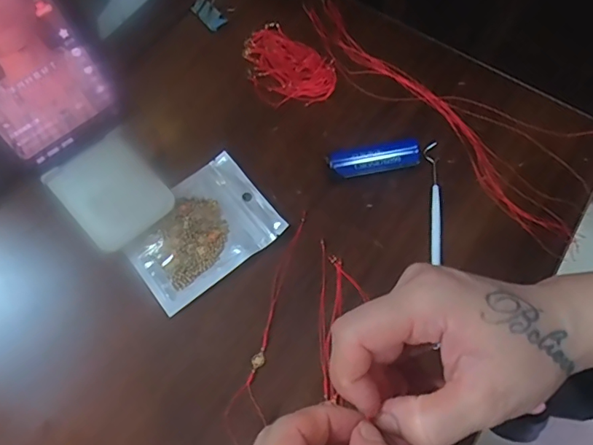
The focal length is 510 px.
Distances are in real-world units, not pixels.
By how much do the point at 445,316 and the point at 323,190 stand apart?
0.192m

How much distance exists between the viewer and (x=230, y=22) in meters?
0.466

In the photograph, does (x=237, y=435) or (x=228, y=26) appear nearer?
(x=237, y=435)

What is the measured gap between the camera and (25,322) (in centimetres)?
35.4

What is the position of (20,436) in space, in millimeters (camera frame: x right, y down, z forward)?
(-174, 135, 323)

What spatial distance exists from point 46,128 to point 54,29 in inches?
2.41

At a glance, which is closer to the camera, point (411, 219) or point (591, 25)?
point (411, 219)

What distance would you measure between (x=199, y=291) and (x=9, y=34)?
0.199m

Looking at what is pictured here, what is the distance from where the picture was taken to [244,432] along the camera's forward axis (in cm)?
32.8

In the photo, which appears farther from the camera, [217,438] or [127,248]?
[127,248]

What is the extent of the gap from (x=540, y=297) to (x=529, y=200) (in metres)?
0.179

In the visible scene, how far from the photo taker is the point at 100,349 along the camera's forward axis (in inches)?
13.75

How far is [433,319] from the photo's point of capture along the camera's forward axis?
0.736 ft

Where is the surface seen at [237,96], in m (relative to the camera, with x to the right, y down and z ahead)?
(-0.050, -0.107, 0.435)

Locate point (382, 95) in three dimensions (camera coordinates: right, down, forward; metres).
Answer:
(0.074, -0.108, 0.437)

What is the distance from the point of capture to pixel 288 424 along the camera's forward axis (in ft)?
0.723

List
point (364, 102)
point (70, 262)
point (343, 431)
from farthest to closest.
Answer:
point (364, 102) → point (70, 262) → point (343, 431)

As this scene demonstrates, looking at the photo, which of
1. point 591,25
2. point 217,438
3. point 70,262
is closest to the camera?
point 217,438

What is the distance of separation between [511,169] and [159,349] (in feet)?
0.989

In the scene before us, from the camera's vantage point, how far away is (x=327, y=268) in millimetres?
376

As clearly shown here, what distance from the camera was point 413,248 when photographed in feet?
1.268

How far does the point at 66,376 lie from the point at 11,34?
217 millimetres

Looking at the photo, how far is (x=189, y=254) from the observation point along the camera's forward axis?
0.374 metres
